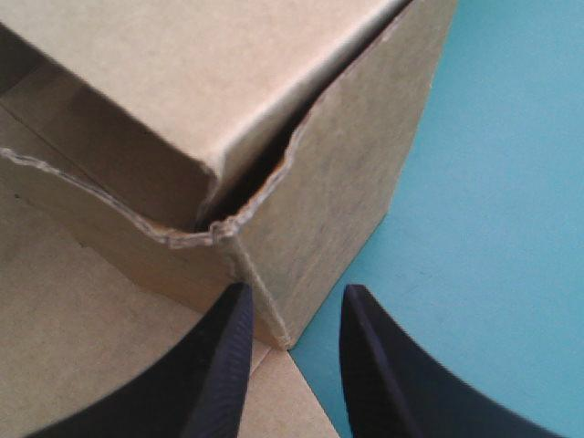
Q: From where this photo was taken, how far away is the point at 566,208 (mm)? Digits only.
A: 273
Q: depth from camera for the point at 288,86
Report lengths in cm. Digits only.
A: 8.5
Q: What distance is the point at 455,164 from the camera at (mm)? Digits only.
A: 289
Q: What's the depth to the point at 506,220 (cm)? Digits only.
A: 27.2
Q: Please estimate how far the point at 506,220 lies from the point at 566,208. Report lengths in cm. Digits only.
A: 3.6
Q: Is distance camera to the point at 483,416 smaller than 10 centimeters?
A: Yep.
